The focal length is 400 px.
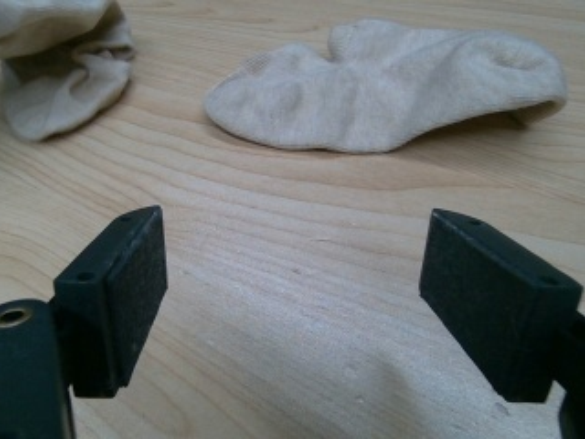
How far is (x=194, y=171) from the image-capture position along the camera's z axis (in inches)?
6.94

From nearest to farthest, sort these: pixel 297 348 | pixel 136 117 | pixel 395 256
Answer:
pixel 297 348
pixel 395 256
pixel 136 117

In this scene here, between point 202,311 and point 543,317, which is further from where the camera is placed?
point 202,311

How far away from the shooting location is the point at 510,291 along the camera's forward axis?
2.86 inches

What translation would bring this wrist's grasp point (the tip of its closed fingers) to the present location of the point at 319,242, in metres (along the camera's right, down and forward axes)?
(0.010, 0.002, 0.037)

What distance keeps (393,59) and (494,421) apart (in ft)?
0.530

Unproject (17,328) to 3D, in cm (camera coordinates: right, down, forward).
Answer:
(-4.2, 1.7, 5.8)

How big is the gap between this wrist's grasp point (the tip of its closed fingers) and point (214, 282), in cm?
4.2

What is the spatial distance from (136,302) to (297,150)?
0.119 metres

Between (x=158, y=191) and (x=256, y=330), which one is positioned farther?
(x=158, y=191)

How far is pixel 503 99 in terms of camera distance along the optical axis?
158 mm

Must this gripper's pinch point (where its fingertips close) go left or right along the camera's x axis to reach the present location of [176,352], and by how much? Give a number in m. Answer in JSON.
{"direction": "left", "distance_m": 0.037}

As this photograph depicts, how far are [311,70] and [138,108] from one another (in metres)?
0.094

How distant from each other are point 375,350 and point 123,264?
0.274 feet

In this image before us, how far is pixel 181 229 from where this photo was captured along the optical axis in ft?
0.511

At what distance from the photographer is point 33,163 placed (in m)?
0.184

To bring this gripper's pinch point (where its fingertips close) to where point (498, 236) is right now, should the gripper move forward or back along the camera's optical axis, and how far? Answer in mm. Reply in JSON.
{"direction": "back", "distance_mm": 27}

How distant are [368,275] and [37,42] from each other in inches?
7.67

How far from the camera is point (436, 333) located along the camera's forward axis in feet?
0.417

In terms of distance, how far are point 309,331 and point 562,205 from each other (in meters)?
0.108

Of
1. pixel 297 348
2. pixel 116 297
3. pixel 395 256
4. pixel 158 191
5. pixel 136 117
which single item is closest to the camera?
pixel 116 297

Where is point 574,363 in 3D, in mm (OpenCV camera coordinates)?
(45, 23, 67)

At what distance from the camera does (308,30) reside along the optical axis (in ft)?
0.827

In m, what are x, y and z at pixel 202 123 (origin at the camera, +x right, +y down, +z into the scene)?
(-0.046, -0.048, 0.197)

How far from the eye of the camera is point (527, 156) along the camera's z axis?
174 mm

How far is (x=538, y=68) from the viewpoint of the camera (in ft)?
0.546

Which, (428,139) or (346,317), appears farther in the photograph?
(428,139)
